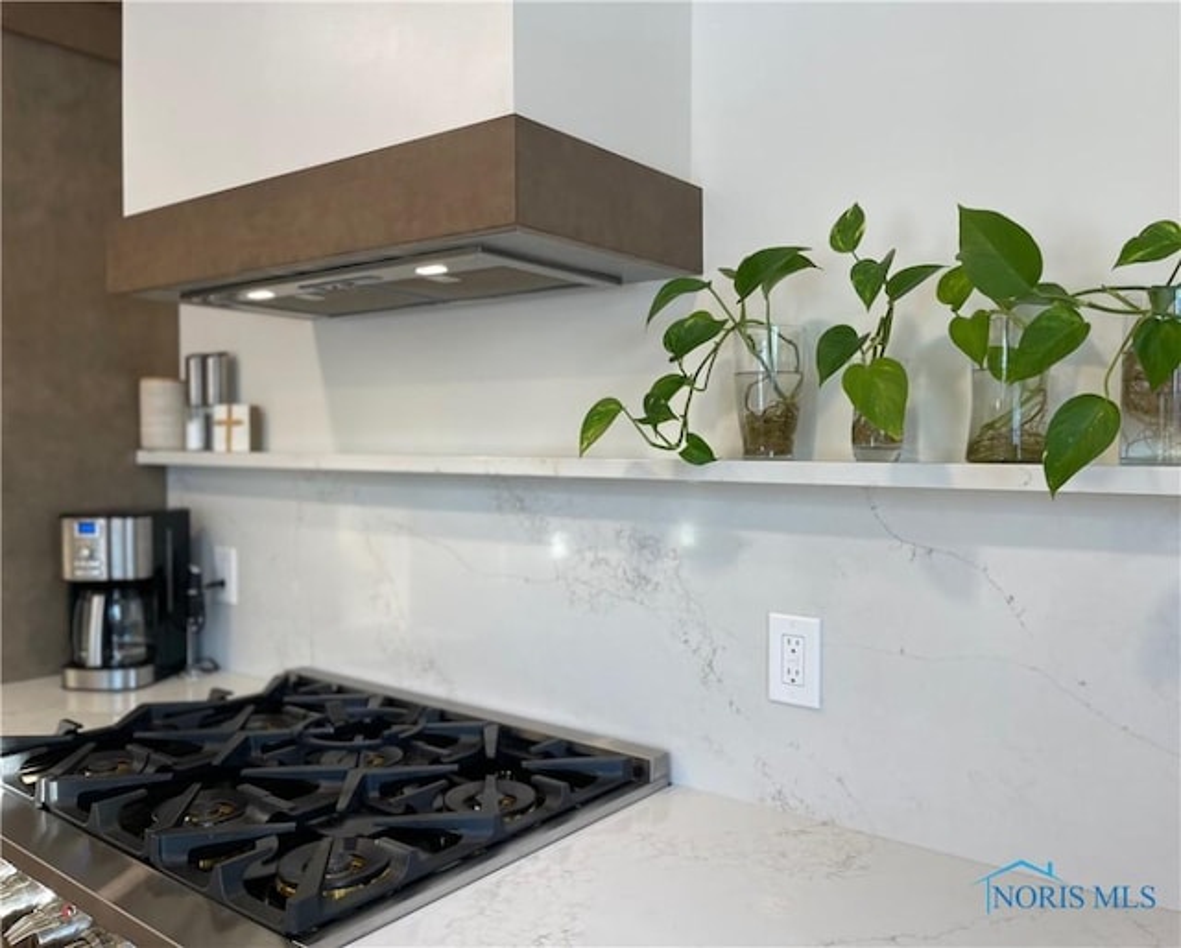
Q1. which is larger the glass vase at x=1150, y=402 or the white canister
A1. The glass vase

Q2. which is larger the clear glass jar at x=1006, y=406 or the outlet cover plate at x=794, y=659
A2. The clear glass jar

Q3. Looking at the picture, what's the actual width of the clear glass jar at x=1006, y=406? (Unit: meters)
A3. 0.09 metres

Q4. Guess how far the outlet cover plate at x=794, y=659 is from the lens. (Unit: meters)
A4. 2.03 metres

Q5. distance from the outlet cover plate at x=794, y=659 to the clear glass jar at x=1006, y=406? (Unit: meters)
A5. 0.47 metres

Q6. How wide must the gripper open to fit around the white canister? (Unit: meters)
A6. 0.08 metres

